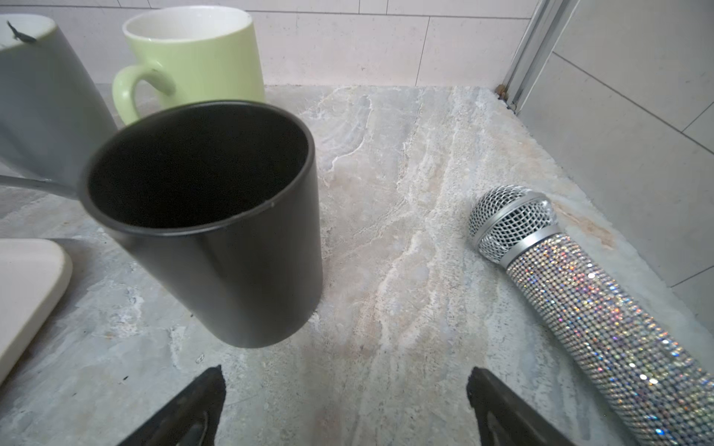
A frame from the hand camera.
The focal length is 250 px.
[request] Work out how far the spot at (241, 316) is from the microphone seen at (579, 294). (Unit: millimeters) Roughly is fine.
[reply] 175
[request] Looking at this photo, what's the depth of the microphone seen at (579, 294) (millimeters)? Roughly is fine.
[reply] 134
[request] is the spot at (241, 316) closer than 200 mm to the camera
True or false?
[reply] true
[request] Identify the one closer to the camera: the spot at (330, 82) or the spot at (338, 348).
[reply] spot at (338, 348)
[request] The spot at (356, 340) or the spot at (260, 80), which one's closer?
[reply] spot at (356, 340)
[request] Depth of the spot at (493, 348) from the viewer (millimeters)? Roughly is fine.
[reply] 148
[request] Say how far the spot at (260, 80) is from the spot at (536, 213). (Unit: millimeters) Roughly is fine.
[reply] 214
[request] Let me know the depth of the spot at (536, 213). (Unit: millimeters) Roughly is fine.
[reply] 151
